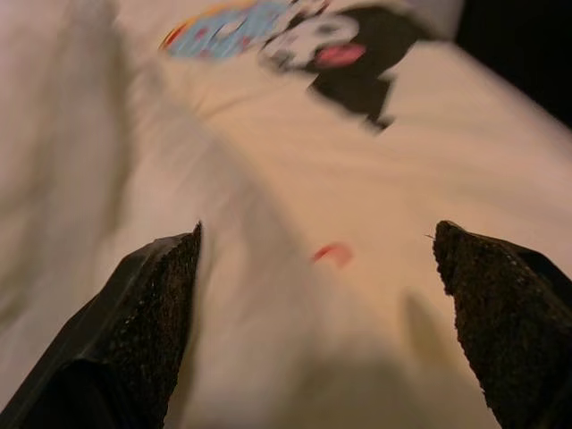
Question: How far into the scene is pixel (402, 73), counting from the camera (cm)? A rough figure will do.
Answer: 28 centimeters

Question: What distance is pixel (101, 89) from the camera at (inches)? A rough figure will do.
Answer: 12 inches

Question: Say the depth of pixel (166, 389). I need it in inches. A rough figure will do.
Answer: 3 inches

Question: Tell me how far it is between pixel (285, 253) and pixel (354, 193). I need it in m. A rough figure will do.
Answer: 0.06 meters

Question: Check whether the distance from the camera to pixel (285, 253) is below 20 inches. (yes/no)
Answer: yes

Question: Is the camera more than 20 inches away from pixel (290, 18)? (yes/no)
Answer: no

